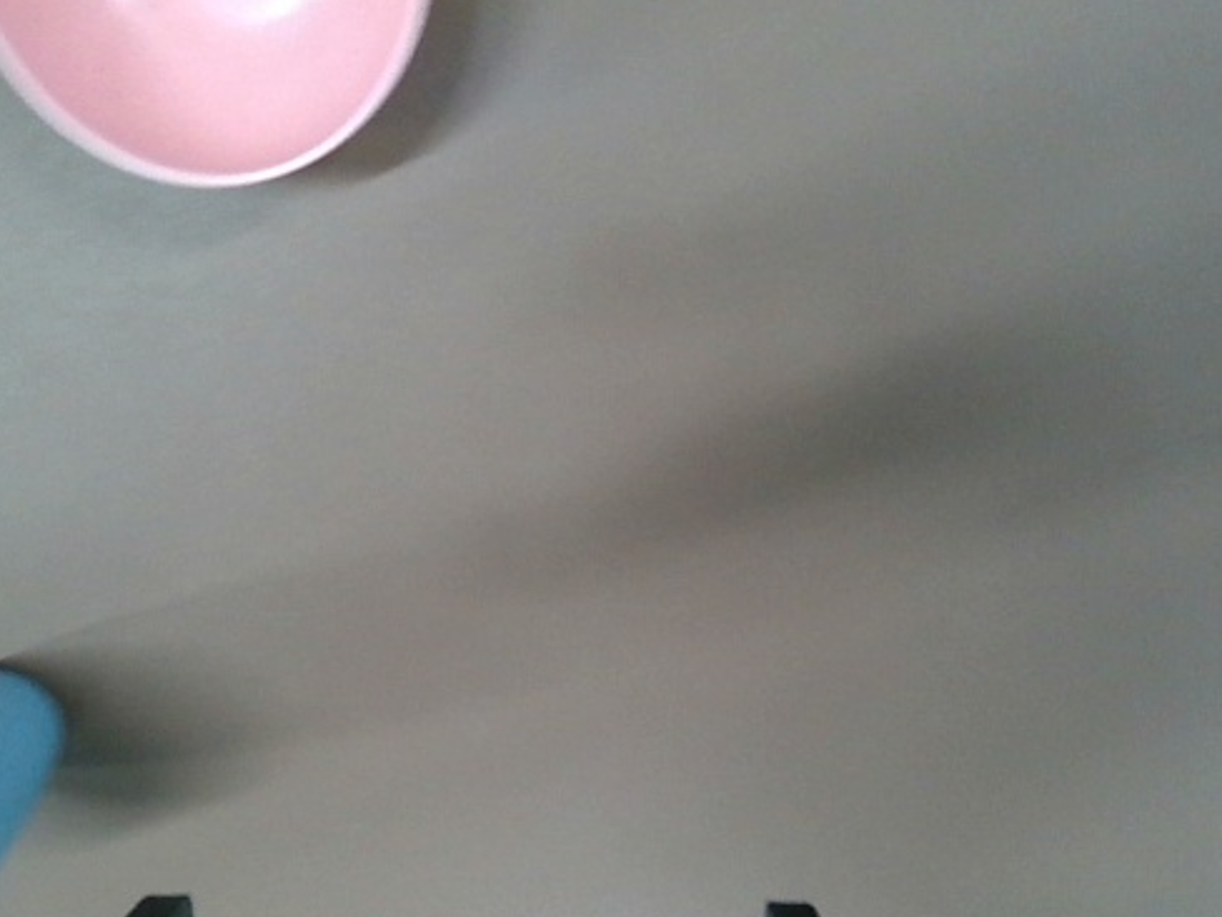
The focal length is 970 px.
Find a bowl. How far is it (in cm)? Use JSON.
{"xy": [209, 78], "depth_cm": 31.6}
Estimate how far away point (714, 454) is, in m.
0.384
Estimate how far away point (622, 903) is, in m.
0.470
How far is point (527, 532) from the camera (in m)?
0.397
